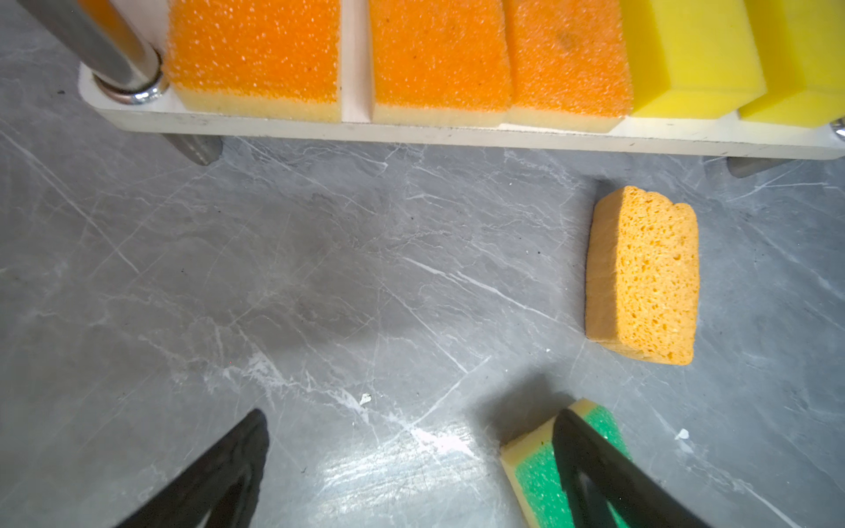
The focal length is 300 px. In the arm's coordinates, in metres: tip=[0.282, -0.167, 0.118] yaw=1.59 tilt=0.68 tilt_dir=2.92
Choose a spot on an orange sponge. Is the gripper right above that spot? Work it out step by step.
Orange sponge: at (573, 92)
Spot straight below the gripper: (378, 373)
Gap right in the image ≈ 0.092 m
Gap up in the image ≈ 0.140 m
Image right, in the arm's axes = (cos(yaw), sin(yaw)) = (cos(1.59), sin(1.59)) = (-0.019, 1.000)
Image up, in the arm's axes = (-sin(yaw), cos(yaw)) = (-1.000, -0.019)
Move = gap right · image right + gap up · image up = 0.092 · (-0.019, 1.000) + 0.140 · (-1.000, -0.019) = (-0.142, 0.089) m
Target = tip + move = (0.282, -0.167) + (-0.142, 0.089) = (0.140, -0.078) m
Length of the move = √((-0.142)² + 0.089²) = 0.168 m
Lined up (within 0.02 m)? 0.168 ≥ 0.02, so no
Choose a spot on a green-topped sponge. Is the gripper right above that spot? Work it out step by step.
Green-topped sponge: at (529, 464)
Spot straight below the gripper: (378, 373)
Gap right in the image ≈ 0.081 m
Gap up in the image ≈ -0.044 m
Image right, in the arm's axes = (cos(yaw), sin(yaw)) = (cos(1.59), sin(1.59)) = (-0.019, 1.000)
Image up, in the arm's axes = (-sin(yaw), cos(yaw)) = (-1.000, -0.019)
Move = gap right · image right + gap up · image up = 0.081 · (-0.019, 1.000) + (-0.044) · (-1.000, -0.019) = (0.042, 0.082) m
Target = tip + move = (0.282, -0.167) + (0.042, 0.082) = (0.324, -0.085) m
Length of the move = √(0.042² + 0.082²) = 0.092 m
Lined up (within 0.02 m)? 0.092 ≥ 0.02, so no
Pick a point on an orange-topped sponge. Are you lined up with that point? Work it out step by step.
Orange-topped sponge: at (251, 61)
Spot straight below the gripper: (378, 373)
Gap right in the image ≈ -0.063 m
Gap up in the image ≈ 0.133 m
Image right, in the arm's axes = (cos(yaw), sin(yaw)) = (cos(1.59), sin(1.59)) = (-0.019, 1.000)
Image up, in the arm's axes = (-sin(yaw), cos(yaw)) = (-1.000, -0.019)
Move = gap right · image right + gap up · image up = -0.063 · (-0.019, 1.000) + 0.133 · (-1.000, -0.019) = (-0.132, -0.066) m
Target = tip + move = (0.282, -0.167) + (-0.132, -0.066) = (0.150, -0.233) m
Length of the move = √((-0.132)² + (-0.066)²) = 0.148 m
Lined up (within 0.02 m)? 0.148 ≥ 0.02, so no
